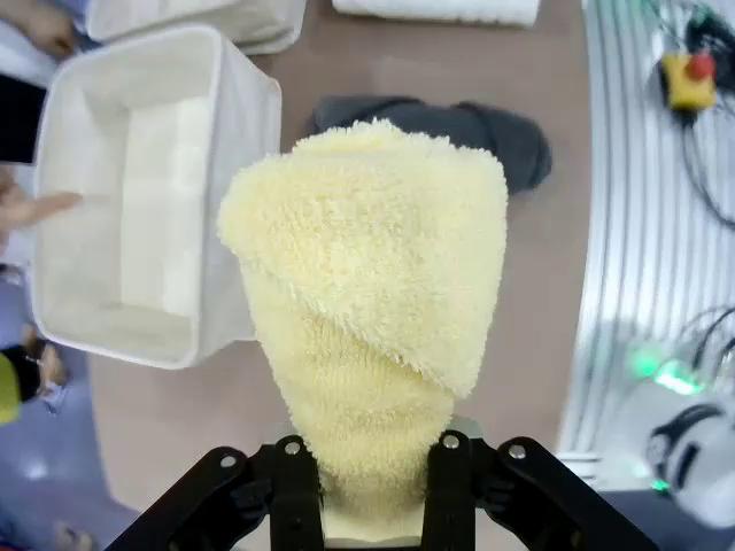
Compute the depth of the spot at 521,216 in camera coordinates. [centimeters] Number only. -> 38.3
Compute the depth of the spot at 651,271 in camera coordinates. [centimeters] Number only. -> 49.0
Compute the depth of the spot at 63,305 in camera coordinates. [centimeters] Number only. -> 36.2
